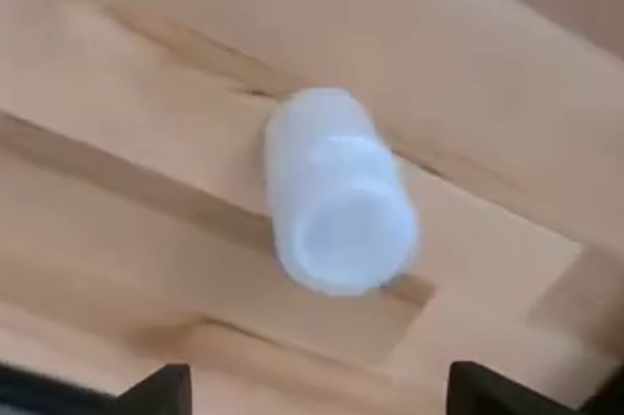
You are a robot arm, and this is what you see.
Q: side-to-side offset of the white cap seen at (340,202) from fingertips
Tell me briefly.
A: Something like 0.3 centimetres to the right.
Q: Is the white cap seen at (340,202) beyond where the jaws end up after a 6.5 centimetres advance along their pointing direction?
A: No.
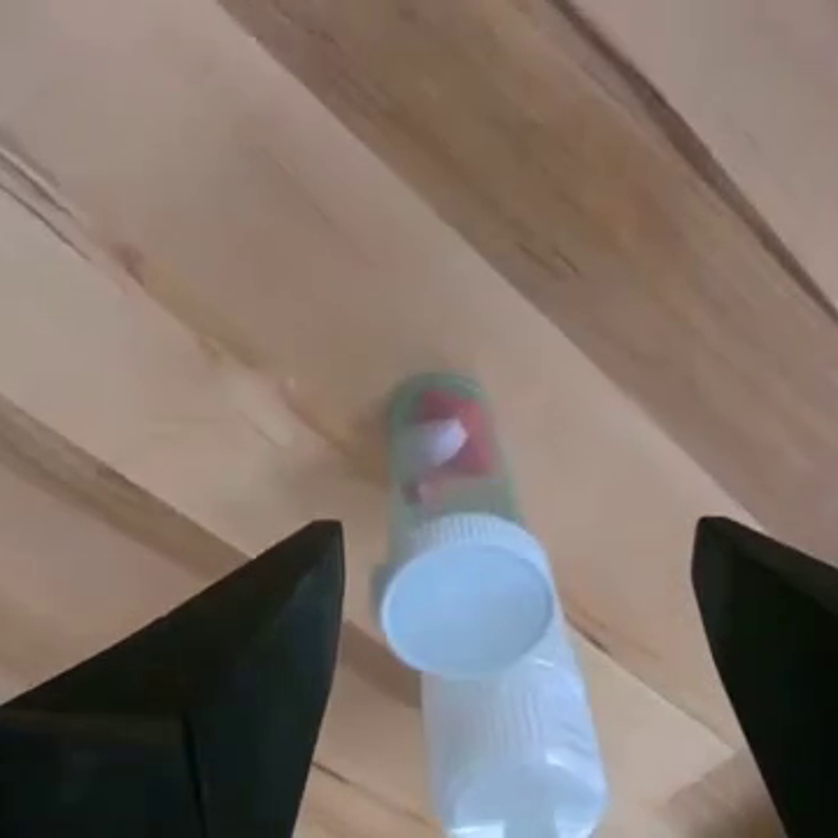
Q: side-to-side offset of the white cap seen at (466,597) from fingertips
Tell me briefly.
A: Something like 1.0 centimetres to the left.
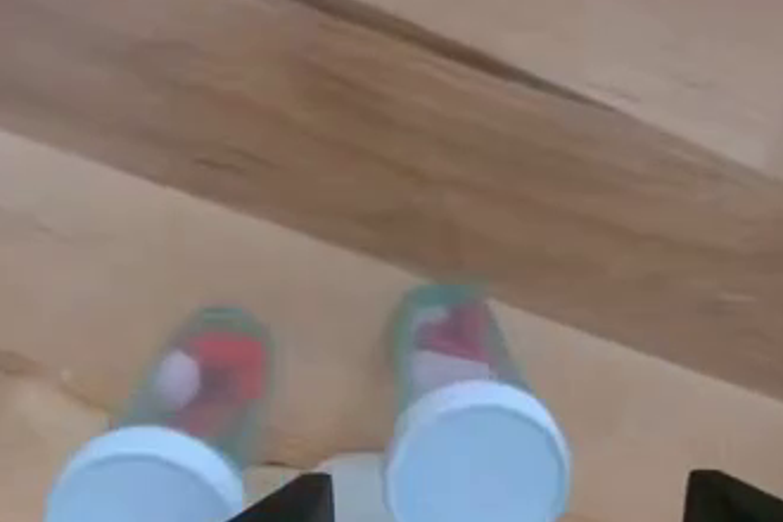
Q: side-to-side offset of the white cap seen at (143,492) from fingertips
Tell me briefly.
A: Something like 5.1 centimetres to the left.
